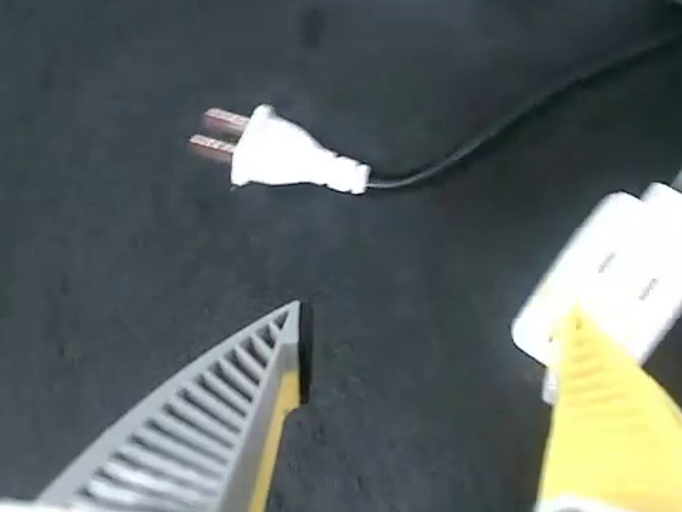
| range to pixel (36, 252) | 22.2 centimeters |
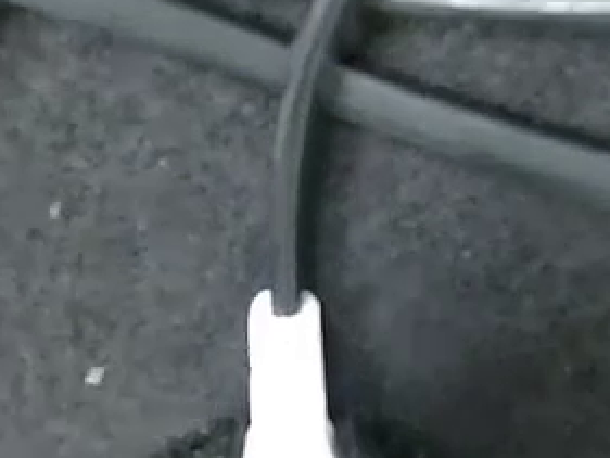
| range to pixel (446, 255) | 10.7 centimeters |
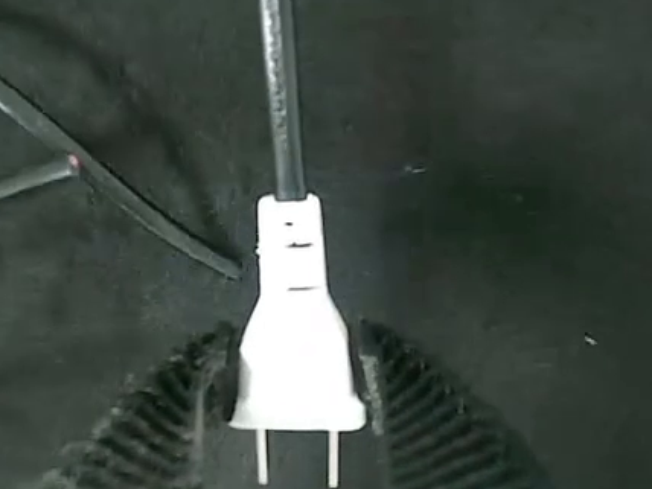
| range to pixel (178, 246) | 16.7 centimeters |
